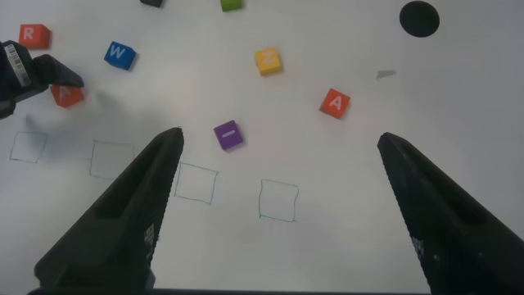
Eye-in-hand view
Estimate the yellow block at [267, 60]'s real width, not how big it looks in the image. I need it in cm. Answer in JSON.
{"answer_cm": 3.3}
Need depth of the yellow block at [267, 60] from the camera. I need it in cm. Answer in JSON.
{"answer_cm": 36.2}
